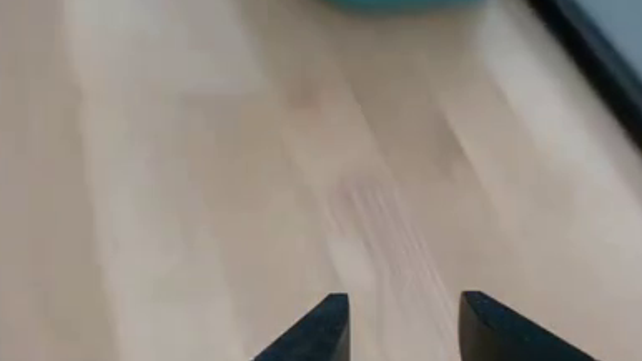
what is distance of the surface at x=641, y=193 to the camera
Report lengths in inches.
Answer: 11.6 inches.
Along the viewing direction, how far away is the surface at x=533, y=9? Report lengths in inches.
Answer: 15.0 inches.
I need to know if the surface at x=323, y=313 is closer than 2 inches to the camera.
Answer: No.
In three-dimensional space, how far apart are the surface at x=323, y=313 and the surface at x=567, y=223? Report lengths in inches.
Answer: 8.8 inches.
